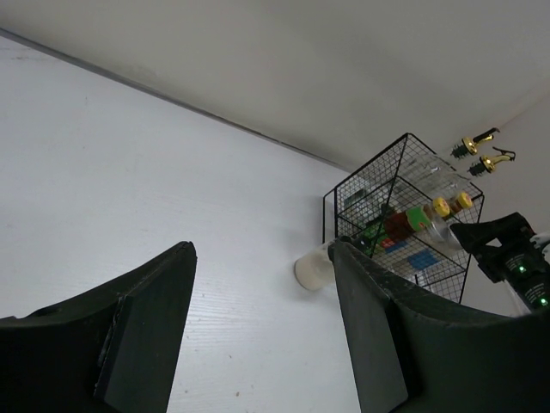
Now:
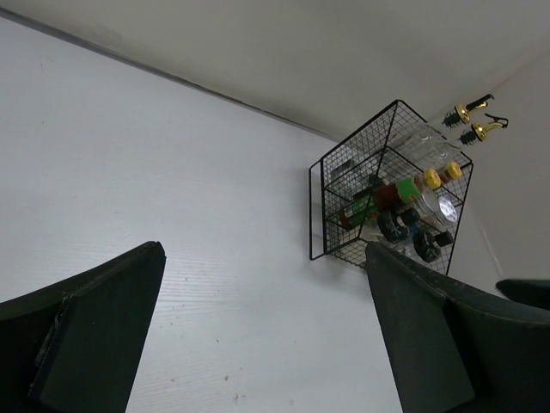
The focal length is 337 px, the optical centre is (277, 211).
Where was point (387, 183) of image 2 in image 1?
[398, 212]
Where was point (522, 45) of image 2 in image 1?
[528, 84]
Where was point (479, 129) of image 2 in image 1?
[488, 161]
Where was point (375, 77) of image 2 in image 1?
[387, 112]
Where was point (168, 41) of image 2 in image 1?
[196, 79]
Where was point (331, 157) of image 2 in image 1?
[344, 186]
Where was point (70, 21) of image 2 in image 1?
[112, 61]
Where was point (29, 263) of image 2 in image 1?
[64, 272]
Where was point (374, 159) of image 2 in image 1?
[385, 188]
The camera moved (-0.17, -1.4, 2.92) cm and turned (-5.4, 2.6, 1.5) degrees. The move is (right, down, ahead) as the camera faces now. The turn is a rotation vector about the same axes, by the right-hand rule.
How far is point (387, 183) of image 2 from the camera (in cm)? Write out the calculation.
Same point in image 1: (398, 212)
Lens distortion: small
With the camera's turn undone = (398, 212) rotated by (5.4, -2.6, -1.5) degrees = (381, 177)
Disparity in x = 381 - 387 = -6 px, too small to triangulate
Estimated depth ≈ 60.7 cm
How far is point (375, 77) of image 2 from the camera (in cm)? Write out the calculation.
Same point in image 1: (387, 112)
Lens distortion: small
With the camera's turn undone = (387, 112) rotated by (5.4, -2.6, -1.5) degrees = (371, 75)
Disparity in x = 371 - 375 = -4 px, too small to triangulate
Estimated depth ≈ 73.6 cm
